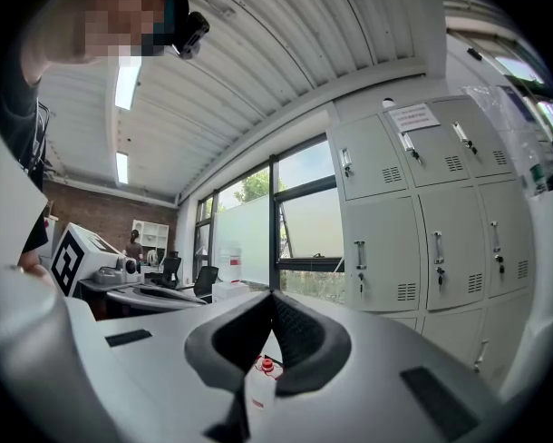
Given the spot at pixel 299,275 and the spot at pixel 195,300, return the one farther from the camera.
spot at pixel 299,275
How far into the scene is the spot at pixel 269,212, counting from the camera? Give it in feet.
5.6
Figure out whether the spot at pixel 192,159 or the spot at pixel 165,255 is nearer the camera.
spot at pixel 192,159
